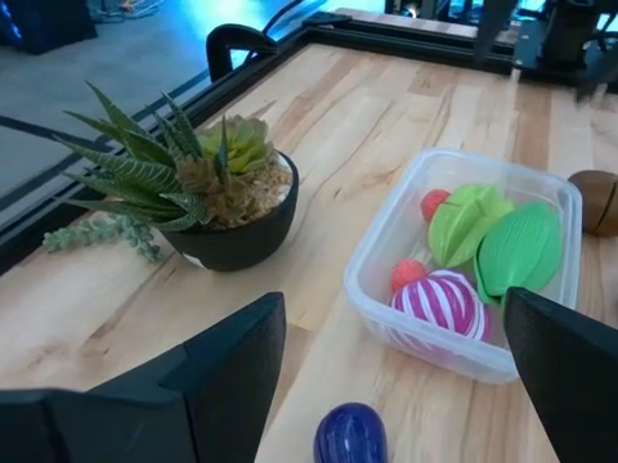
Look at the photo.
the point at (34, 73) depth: 261.7 cm
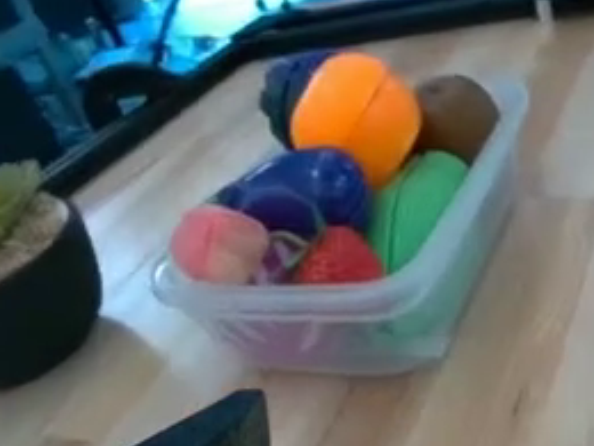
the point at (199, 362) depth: 33.7 cm
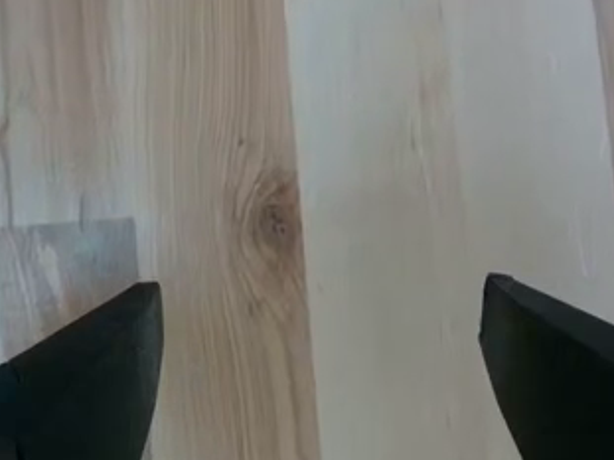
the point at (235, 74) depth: 17.1 cm
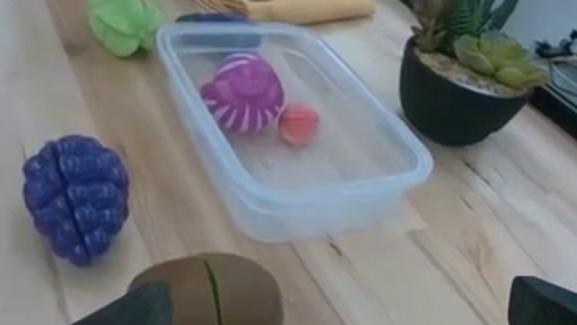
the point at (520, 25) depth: 335.3 cm
